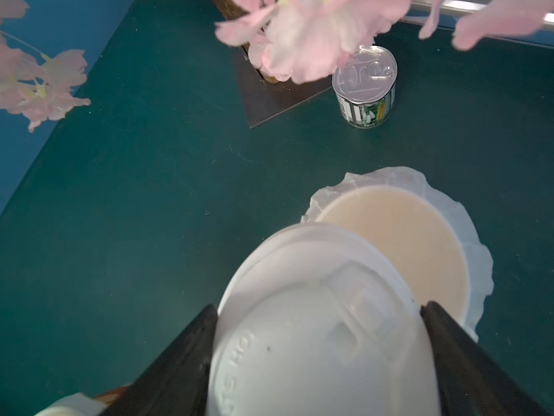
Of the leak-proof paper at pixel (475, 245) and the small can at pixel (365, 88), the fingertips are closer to the leak-proof paper.
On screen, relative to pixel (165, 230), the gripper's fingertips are lower.
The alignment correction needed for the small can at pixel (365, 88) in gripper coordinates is 5.8 cm right and 3.9 cm up.
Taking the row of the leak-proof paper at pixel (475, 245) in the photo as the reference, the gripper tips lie below it.
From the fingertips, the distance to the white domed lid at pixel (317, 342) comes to 2.6 cm.
